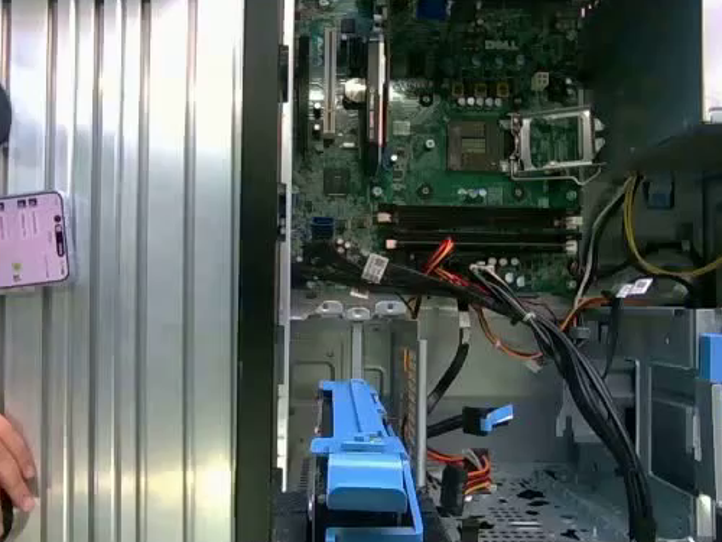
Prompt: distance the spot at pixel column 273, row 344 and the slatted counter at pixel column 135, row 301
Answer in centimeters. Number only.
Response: 21.7

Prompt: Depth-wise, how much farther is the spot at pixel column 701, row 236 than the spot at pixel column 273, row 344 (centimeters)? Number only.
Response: 19.1

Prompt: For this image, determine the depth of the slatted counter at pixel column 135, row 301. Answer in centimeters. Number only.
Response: 46.2

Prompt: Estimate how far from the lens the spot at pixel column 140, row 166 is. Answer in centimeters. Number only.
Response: 46.9

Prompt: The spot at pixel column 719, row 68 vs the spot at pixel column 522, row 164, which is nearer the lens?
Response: spot at pixel column 719, row 68

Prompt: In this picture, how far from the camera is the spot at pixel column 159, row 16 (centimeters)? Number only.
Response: 47.9

